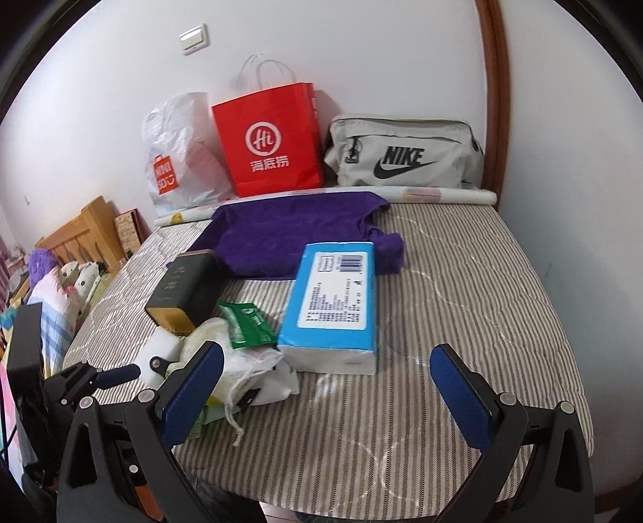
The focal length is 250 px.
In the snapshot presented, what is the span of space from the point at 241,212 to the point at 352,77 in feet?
1.451

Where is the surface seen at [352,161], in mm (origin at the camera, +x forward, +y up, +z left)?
(505, 248, -56)

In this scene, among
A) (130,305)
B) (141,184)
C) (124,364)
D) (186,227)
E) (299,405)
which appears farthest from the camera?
(141,184)

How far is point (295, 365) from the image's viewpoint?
24.3 centimetres

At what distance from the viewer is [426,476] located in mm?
155

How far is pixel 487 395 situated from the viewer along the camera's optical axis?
6.7cm

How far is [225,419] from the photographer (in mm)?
219

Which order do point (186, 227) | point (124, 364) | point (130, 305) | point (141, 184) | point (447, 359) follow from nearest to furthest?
point (447, 359) → point (124, 364) → point (130, 305) → point (186, 227) → point (141, 184)

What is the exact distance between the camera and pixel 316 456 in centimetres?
18.6

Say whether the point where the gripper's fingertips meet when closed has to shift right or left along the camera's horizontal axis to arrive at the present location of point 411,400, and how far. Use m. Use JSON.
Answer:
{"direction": "right", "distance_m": 0.084}

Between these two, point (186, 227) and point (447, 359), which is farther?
point (186, 227)

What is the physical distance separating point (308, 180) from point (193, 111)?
357 mm

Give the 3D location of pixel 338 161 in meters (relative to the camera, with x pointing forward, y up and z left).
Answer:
(0.536, 0.262, -0.028)

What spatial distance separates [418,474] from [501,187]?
2.415 ft

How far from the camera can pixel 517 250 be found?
35.6cm

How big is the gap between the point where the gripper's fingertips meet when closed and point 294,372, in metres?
0.138

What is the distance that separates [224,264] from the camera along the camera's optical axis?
366 mm

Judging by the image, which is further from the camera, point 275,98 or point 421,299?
point 275,98

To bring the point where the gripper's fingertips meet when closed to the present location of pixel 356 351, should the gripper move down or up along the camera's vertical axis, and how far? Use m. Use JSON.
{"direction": "down", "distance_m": 0.031}

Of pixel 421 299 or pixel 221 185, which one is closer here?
pixel 421 299

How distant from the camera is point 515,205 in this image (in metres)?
0.512

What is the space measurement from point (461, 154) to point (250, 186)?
521 mm

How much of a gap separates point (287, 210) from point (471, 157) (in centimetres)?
45.0

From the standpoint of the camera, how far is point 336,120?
19.34 inches

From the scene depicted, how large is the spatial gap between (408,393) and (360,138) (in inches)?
19.56

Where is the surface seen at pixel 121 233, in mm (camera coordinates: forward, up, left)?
(795, 176, 896)

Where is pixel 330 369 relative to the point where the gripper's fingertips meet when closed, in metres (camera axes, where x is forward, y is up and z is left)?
(0.111, -0.061, -0.002)
